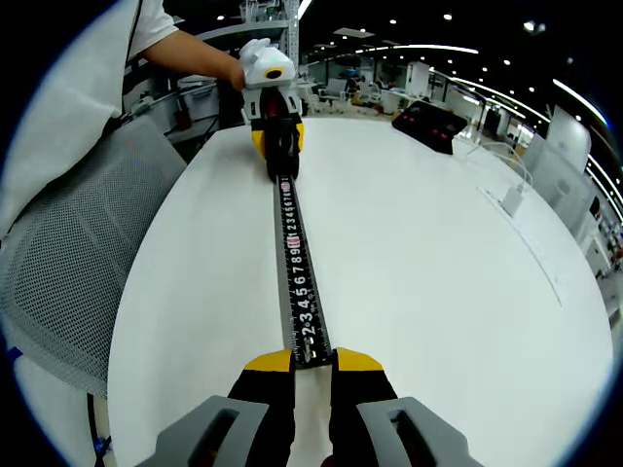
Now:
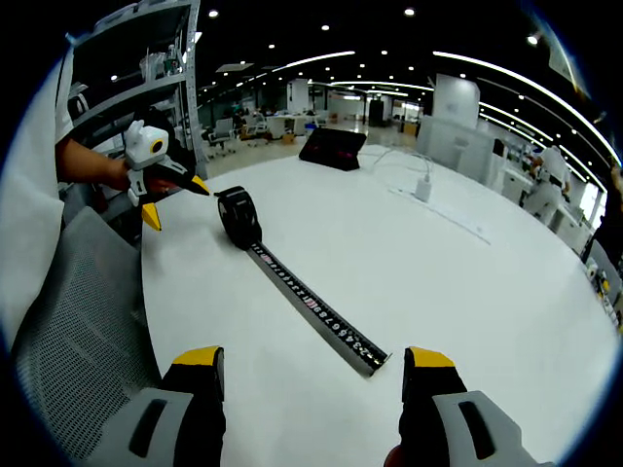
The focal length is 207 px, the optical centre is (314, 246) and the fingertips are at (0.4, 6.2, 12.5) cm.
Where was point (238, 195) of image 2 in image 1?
[289, 120]
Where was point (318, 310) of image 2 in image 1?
[295, 254]
